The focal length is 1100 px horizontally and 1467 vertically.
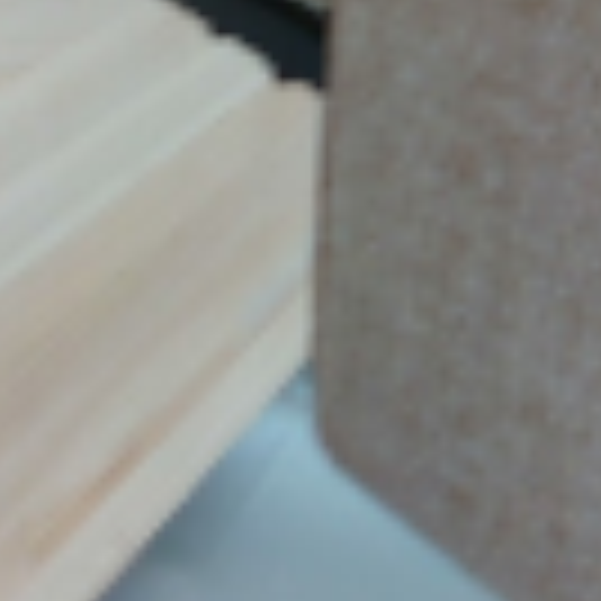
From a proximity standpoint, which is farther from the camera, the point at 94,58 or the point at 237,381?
the point at 237,381

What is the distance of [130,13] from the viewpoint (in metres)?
0.53

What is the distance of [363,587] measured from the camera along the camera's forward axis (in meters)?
0.72

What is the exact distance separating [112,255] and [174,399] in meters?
0.11

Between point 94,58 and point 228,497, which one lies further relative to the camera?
point 228,497

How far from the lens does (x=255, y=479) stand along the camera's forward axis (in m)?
0.76

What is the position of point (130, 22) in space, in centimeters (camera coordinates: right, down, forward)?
(-8.1, -9.9, 52.7)

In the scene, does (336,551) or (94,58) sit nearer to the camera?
(94,58)

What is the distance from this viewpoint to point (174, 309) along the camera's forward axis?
629 millimetres

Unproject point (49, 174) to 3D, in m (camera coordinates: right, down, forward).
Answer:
(-0.115, -0.043, 0.509)

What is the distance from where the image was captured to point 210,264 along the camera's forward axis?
0.65 metres

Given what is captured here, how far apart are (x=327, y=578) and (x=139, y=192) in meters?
0.26

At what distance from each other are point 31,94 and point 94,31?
4.0 centimetres

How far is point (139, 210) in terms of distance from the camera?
57.4cm

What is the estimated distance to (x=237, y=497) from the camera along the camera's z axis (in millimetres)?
752

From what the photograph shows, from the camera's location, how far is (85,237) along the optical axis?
544 mm

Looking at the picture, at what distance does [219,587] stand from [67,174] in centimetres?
26.8

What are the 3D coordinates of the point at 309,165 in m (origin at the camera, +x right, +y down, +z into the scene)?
(0.006, -0.065, 0.717)

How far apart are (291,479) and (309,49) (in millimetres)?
431

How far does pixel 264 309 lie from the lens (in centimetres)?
72.0

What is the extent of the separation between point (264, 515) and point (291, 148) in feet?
0.62
